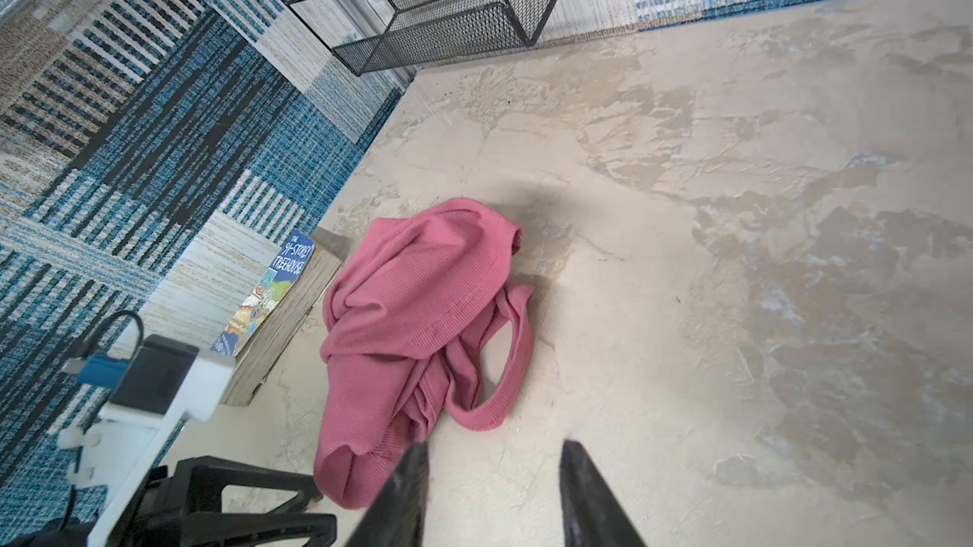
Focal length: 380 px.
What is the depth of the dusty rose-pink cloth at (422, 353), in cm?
26.5
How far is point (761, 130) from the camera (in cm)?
27.3
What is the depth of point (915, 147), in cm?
21.8
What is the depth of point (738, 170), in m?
0.27
